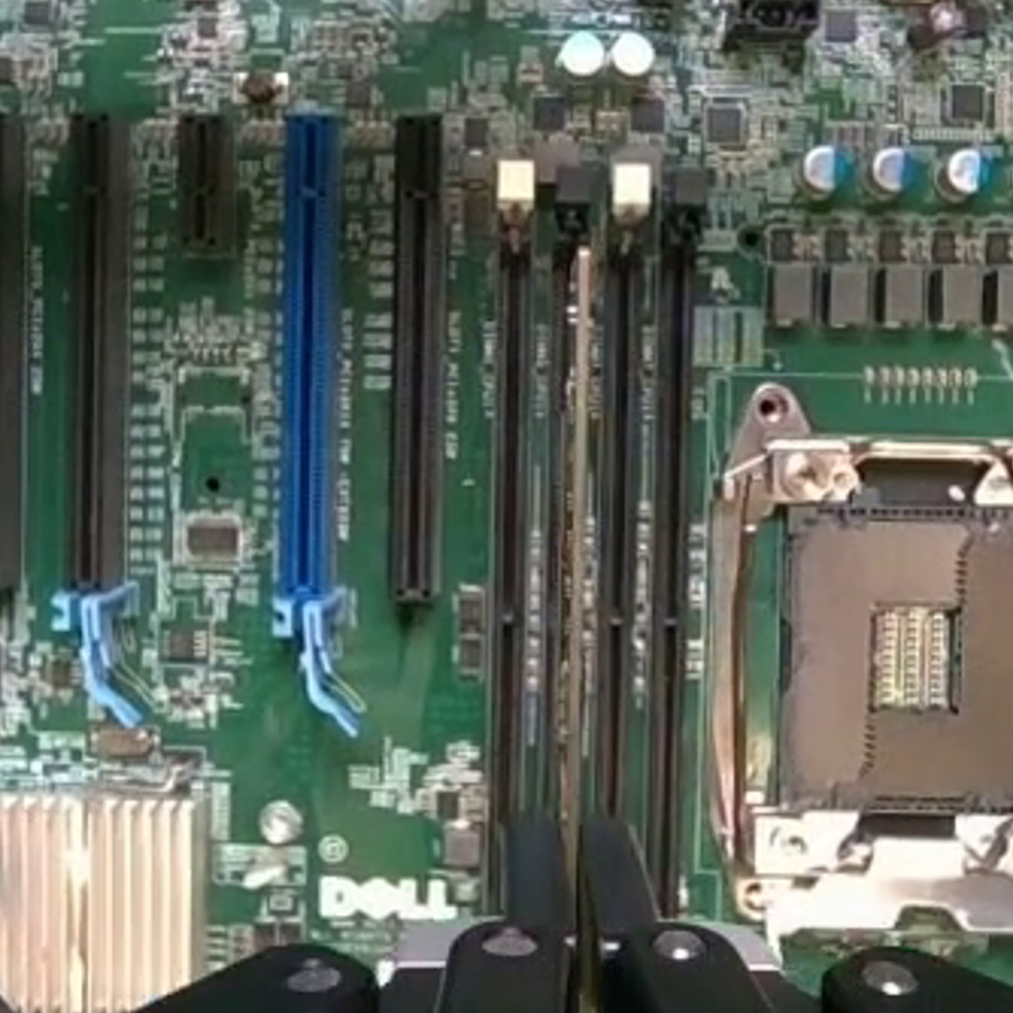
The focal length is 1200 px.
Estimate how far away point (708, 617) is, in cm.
23.1
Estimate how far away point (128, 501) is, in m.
0.23
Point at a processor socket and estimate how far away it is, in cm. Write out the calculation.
Location: (914, 647)
Endpoints: (910, 915), (915, 442)
Size in pixels = √((915 − 910)² + (915 − 442)²) = 473 px
Actual size ≈ 8.8 cm
Distance = focal length × actual size ÷ size in pixels = 1200 × 8.8 ÷ 473 = 22.3 cm
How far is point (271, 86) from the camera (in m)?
0.23
